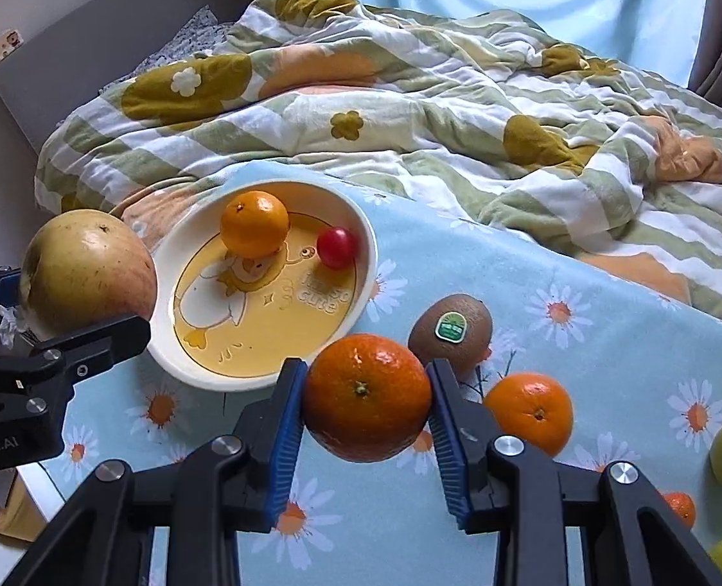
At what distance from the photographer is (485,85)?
708mm

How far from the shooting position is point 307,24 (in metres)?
0.845

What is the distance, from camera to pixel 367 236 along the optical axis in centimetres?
29.3

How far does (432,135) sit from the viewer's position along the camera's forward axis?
0.677 meters

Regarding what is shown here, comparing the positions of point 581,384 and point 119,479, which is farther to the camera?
point 581,384

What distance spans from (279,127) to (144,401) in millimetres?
615

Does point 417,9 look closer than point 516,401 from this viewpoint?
No

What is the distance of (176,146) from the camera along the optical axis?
29.30 inches

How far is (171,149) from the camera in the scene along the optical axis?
0.744 m

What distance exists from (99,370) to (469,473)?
13.2cm

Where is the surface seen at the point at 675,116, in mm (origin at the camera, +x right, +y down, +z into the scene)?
(778, -423, 667)

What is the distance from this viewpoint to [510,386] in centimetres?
21.2

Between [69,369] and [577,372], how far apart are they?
0.292 m

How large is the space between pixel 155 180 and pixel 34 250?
0.714 m

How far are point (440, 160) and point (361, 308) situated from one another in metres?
0.471

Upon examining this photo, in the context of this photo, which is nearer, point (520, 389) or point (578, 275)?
point (520, 389)

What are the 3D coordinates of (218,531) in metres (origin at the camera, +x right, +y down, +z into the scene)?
(-0.025, 0.042, 0.057)

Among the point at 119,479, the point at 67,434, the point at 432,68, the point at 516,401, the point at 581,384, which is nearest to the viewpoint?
the point at 119,479

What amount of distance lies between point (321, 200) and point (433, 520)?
0.267 m

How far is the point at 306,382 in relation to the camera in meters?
0.109

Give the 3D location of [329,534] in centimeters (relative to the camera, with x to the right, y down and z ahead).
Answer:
(-2.0, 15.2, 21.4)

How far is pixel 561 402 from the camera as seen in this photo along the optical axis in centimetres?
20.0

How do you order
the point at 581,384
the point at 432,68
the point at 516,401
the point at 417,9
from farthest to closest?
the point at 417,9
the point at 432,68
the point at 581,384
the point at 516,401
